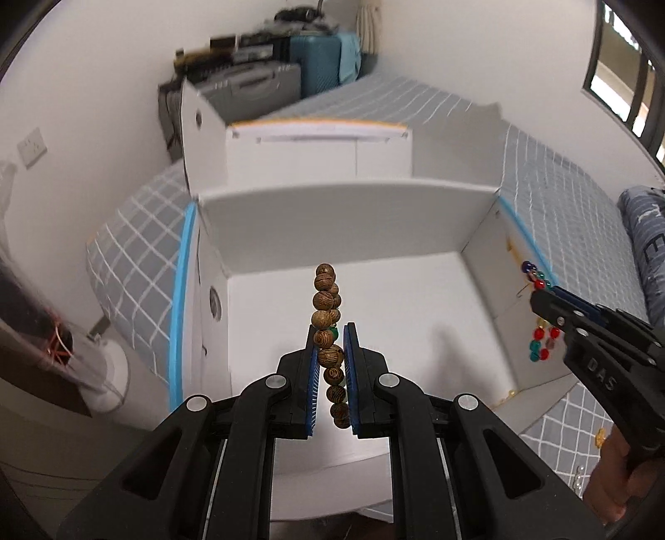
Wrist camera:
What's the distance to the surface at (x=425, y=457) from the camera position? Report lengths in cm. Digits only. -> 4.4
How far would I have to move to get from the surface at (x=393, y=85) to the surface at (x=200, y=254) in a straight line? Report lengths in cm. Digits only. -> 110.1
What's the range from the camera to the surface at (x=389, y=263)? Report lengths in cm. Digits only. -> 32.4
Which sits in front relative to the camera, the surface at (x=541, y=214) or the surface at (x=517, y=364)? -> surface at (x=517, y=364)
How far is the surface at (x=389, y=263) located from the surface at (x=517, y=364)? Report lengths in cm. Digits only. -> 21.7
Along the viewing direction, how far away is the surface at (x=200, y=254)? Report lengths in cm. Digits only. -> 19.9
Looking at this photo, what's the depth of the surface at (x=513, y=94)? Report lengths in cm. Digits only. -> 68.9
